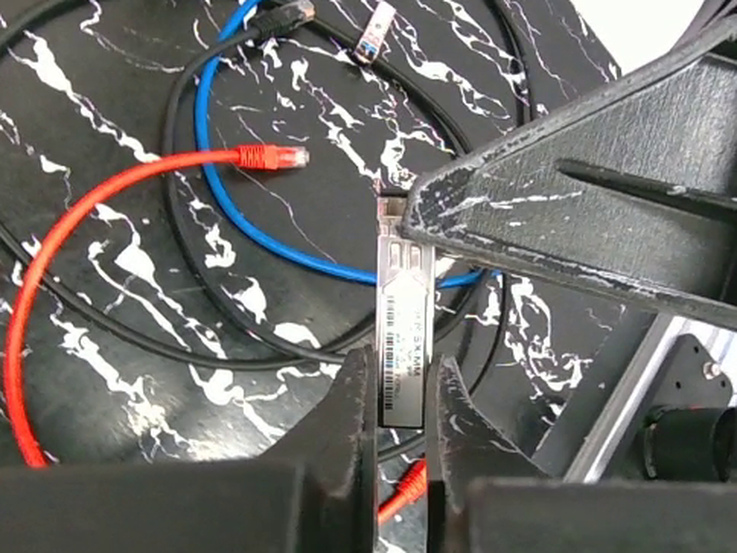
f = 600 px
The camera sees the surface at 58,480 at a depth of 3.4 cm.
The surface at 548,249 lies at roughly 12.7 cm from the camera.
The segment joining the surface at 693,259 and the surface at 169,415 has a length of 25.5 cm.
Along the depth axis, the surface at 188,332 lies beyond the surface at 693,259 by 18.9 cm.
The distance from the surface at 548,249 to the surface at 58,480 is 11.0 cm.
